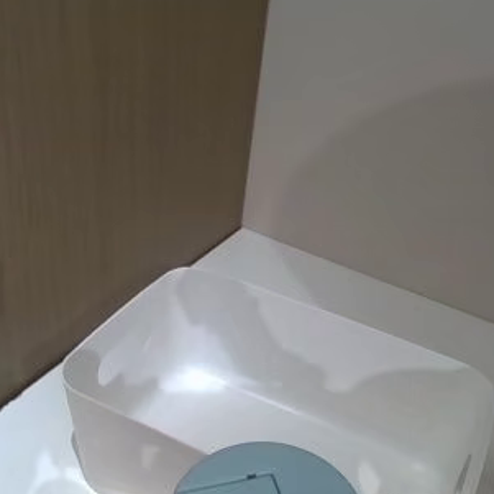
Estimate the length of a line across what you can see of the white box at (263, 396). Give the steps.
Physical span ≈ 32.4 cm
Opposite edges: (68, 397), (493, 395)
Apparent span = √((493 − 68)² + (397 − 395)²) = 425 px
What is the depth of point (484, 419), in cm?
48.9
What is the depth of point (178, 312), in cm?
61.4
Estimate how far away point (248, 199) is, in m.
0.861
